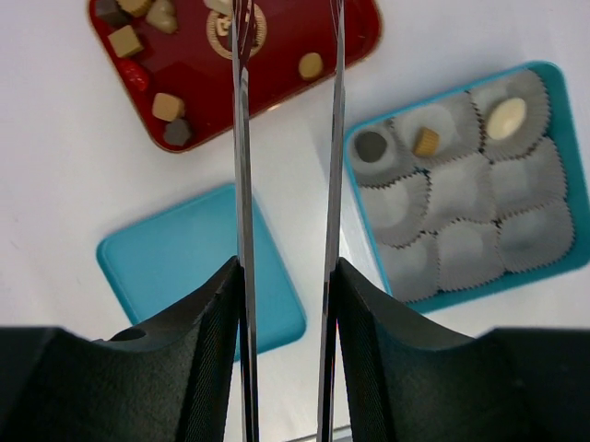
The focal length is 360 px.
is the gripper right of the teal box at (562, 131)
Answer yes or no. -> no
Would moving the gripper 70mm in its pointing direction leave it still before the teal box at (562, 131)? Answer yes or no. -> yes
how far is the red tray at (189, 69) off the gripper centerline, left or right in millimeters? -> left: 98
gripper pushed 100mm where it points... still short of the red tray at (189, 69)? Answer yes or no. -> yes
